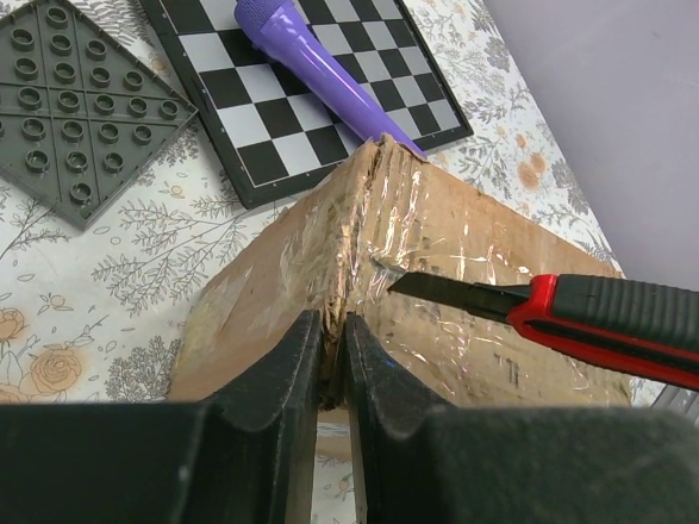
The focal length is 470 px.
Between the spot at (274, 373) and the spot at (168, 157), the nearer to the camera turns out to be the spot at (274, 373).
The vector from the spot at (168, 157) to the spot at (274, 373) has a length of 12 inches.
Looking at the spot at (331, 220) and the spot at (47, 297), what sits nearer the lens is the spot at (331, 220).
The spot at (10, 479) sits 1 inch from the camera.
